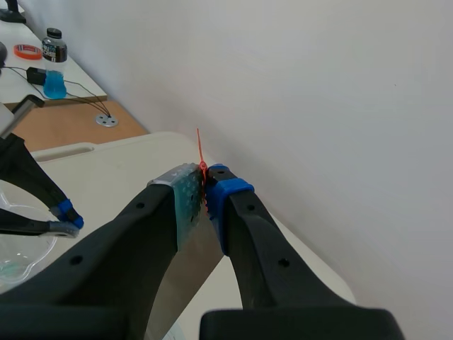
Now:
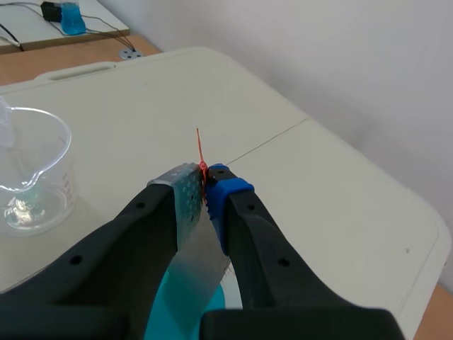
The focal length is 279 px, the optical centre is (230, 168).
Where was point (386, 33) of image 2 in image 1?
[316, 138]
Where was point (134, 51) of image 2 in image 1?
[109, 117]
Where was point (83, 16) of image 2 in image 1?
[65, 81]
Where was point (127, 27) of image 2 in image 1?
[104, 93]
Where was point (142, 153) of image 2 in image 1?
hidden
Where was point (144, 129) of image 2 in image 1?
[114, 210]
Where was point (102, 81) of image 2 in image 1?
[81, 163]
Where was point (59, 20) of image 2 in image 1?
[42, 83]
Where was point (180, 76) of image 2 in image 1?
[149, 160]
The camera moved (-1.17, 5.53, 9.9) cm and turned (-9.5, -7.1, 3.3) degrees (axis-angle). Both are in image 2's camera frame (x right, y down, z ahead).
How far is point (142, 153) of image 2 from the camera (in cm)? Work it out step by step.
Match in image 1: hidden, so can't triangulate
Depth ≈ 35.9 cm
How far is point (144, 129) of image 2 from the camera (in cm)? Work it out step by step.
Match in image 1: (114, 210)
Lens distortion: small
Without the rotation = (114, 210) rotated by (9.5, 7.1, -3.3) degrees = (155, 168)
Shift in y = 168 - 129 = 39 px
Pixels from centre = 168 - 168 = 0 px
Depth = (focal length × move down - pixels from centre × move ahead) / shift = (279 × 5.53 - 0 × 9.9) / 39 = (1542.87 - 0) / 39 = 1542.87 / 39 = 39.6 cm
